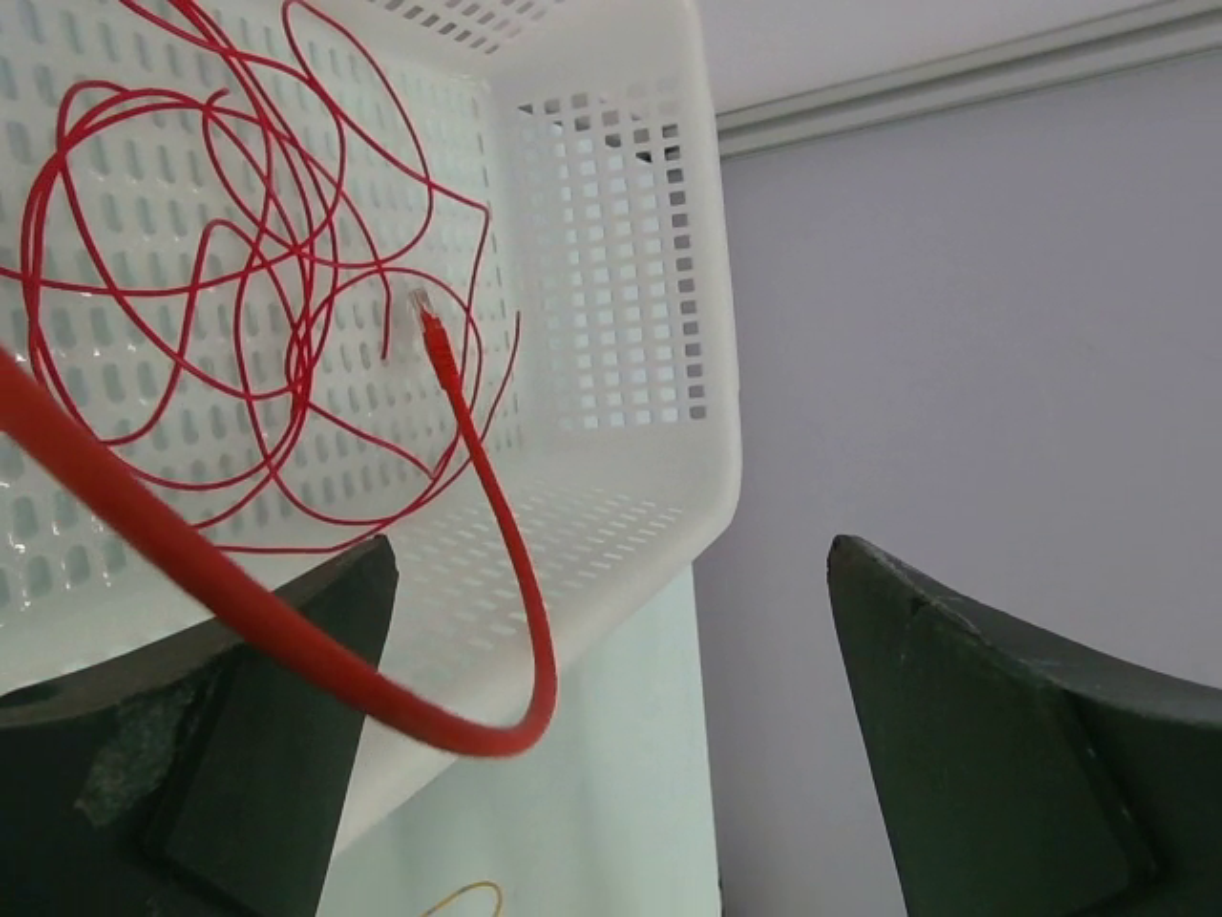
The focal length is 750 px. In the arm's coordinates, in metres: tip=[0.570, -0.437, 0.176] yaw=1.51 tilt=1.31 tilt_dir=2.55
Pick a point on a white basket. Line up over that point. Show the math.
White basket: at (562, 109)
Spot straight below the gripper: (165, 552)
Gap right in the image ≈ 0.153 m
Gap up in the image ≈ 0.209 m
Image right, in the arm's axes = (cos(yaw), sin(yaw)) = (cos(1.51), sin(1.51)) = (0.061, 0.998)
Image up, in the arm's axes = (-sin(yaw), cos(yaw)) = (-0.998, 0.061)
Move = gap right × image right + gap up × image up = 0.153 × (0.061, 0.998) + 0.209 × (-0.998, 0.061) = (-0.199, 0.165) m
Goal = tip + move = (0.570, -0.437) + (-0.199, 0.165) = (0.371, -0.272) m
Distance to move = √((-0.199)² + 0.165²) = 0.259 m
Already lined up (within 0.02 m)? 0.259 ≥ 0.02, so no
